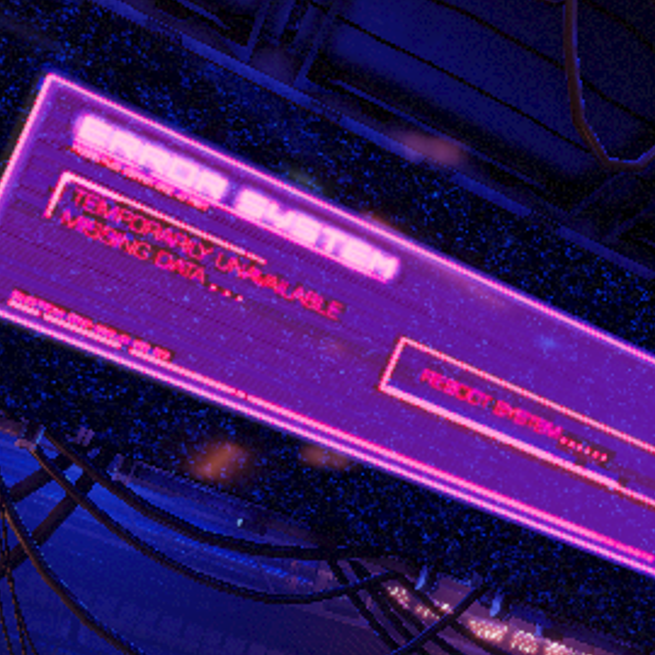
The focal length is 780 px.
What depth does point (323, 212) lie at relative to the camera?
349 inches

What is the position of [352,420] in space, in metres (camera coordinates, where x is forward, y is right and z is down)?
(9.16, 0.32, 1.10)

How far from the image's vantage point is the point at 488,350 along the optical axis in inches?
367

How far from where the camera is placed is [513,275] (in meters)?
9.28

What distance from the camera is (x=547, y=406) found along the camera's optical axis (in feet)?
31.2

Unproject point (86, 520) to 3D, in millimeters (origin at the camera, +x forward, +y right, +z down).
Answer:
(28545, -8609, 6948)

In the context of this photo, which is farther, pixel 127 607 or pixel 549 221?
pixel 127 607

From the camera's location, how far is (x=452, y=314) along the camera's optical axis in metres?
9.22

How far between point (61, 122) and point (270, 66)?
7.73 ft

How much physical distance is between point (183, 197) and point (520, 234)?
397 centimetres

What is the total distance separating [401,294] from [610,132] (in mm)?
2951

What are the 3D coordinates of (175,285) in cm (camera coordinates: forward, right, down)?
(870, -165, -47)

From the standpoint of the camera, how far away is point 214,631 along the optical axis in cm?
3018

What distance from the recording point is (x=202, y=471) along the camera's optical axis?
8.95 meters

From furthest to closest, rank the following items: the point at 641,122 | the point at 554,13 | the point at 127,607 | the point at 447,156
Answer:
the point at 127,607 > the point at 447,156 > the point at 641,122 > the point at 554,13

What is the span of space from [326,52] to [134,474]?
17.3 ft

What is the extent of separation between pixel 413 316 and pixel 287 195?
80.1 inches

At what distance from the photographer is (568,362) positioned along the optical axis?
9504mm

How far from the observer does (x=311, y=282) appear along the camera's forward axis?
29.3ft

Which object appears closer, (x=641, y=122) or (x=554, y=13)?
(x=554, y=13)

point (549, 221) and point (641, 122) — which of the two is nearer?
point (641, 122)

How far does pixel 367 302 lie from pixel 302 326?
81 centimetres

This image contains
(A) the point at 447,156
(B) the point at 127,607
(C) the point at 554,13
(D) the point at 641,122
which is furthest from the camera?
(B) the point at 127,607
